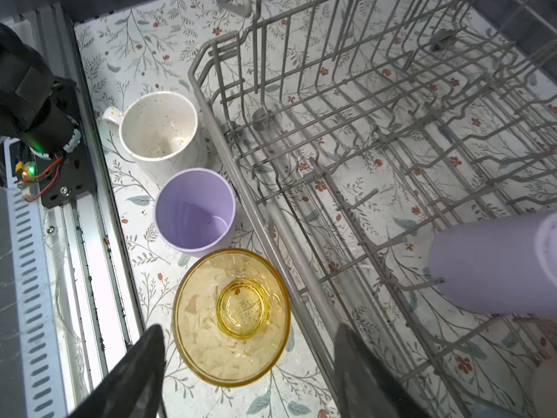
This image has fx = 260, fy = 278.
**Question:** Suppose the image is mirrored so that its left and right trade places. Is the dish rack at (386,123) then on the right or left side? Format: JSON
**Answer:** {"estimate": "left"}

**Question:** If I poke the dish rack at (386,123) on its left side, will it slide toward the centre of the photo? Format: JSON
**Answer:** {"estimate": "no"}

